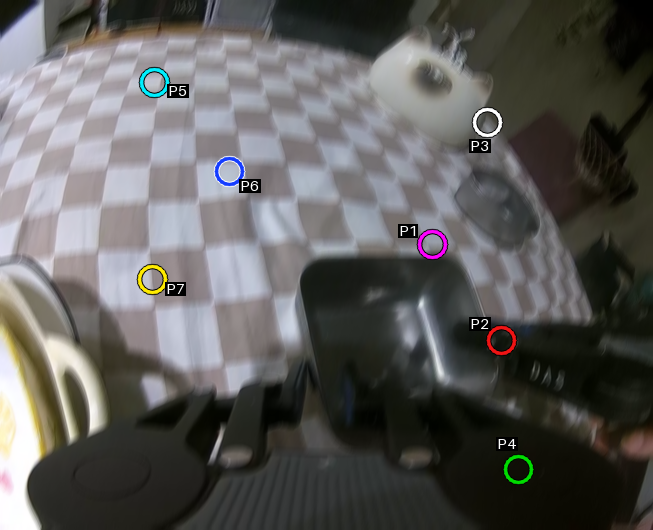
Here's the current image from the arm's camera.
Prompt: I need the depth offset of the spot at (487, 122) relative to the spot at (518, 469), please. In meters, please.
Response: About 0.455 meters.

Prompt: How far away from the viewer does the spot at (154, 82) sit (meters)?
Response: Estimated at 0.228 meters.

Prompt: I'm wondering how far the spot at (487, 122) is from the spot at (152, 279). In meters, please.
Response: Somewhere around 0.667 meters.

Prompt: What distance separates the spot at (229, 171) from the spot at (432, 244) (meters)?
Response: Around 0.191 meters, point to point.

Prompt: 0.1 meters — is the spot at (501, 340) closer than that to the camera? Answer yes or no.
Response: no

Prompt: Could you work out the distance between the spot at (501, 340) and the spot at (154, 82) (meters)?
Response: Around 0.396 meters, point to point.

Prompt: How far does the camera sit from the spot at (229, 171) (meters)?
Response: Looks like 0.218 meters.

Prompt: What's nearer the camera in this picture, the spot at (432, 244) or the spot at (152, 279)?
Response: Closer: the spot at (152, 279)

